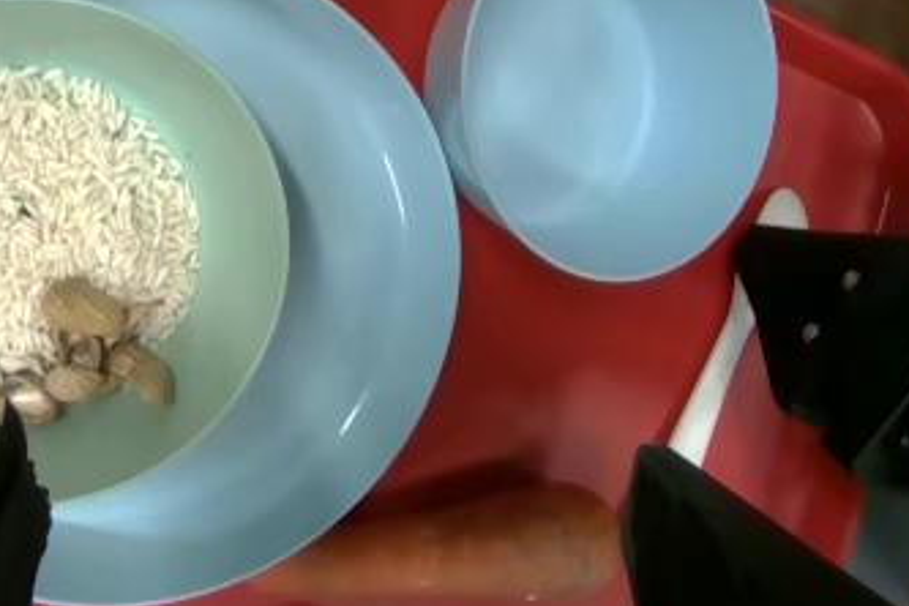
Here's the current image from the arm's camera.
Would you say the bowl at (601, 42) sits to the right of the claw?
Yes.
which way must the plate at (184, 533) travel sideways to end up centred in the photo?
Right.
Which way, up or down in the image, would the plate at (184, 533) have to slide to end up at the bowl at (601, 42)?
Up.
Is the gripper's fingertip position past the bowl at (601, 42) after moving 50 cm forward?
Yes.
